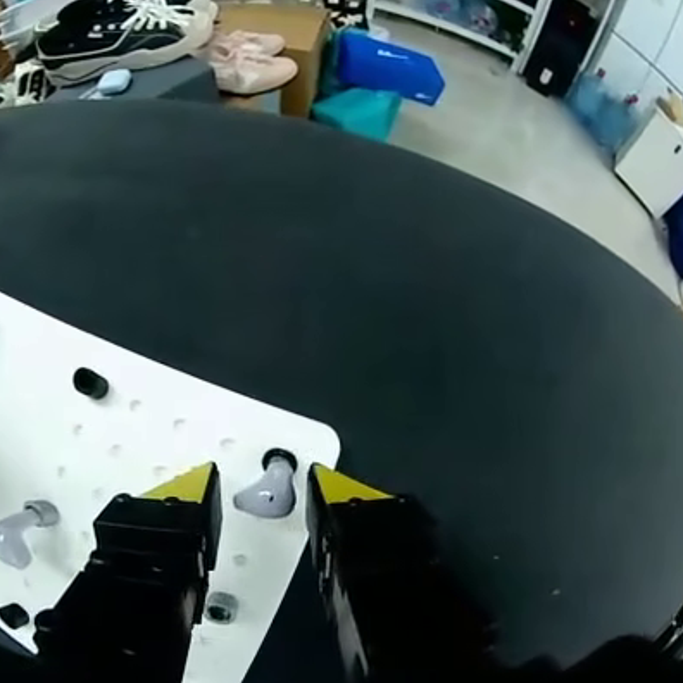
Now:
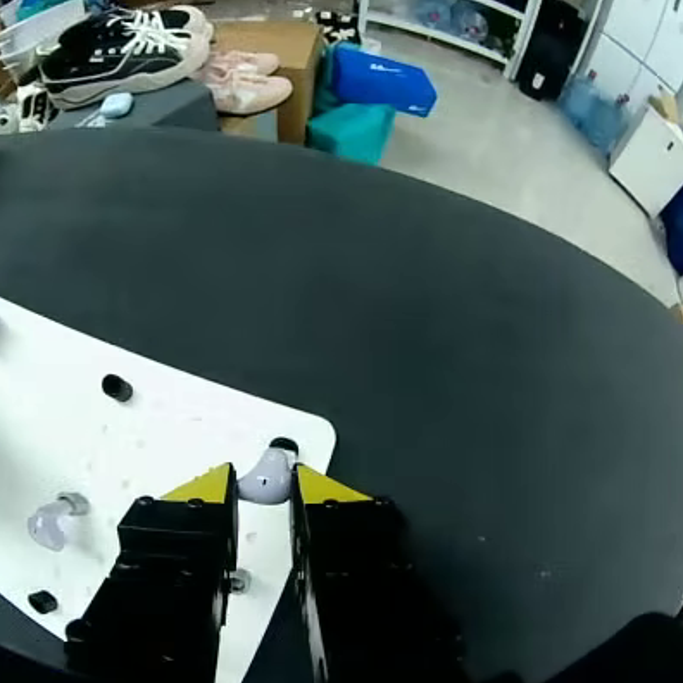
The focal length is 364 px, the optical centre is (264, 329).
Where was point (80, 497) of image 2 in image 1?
[48, 506]
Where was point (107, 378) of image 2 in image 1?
[79, 372]
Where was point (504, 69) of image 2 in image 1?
[512, 63]
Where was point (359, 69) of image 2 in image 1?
[366, 54]
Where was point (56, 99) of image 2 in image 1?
[52, 76]
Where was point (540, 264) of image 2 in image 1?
[561, 260]
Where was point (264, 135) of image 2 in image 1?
[268, 112]
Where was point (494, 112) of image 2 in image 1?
[500, 105]
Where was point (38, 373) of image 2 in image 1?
[10, 364]
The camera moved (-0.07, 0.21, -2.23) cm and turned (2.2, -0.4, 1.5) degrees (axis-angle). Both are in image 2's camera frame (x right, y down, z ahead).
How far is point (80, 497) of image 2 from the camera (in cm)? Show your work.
In image 1: (48, 506)
Lens distortion: too large to triangulate
Depth ≈ 13.9 cm
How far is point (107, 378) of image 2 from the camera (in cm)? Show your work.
In image 1: (79, 372)
Lens distortion: too large to triangulate
Depth ≈ 15.2 cm
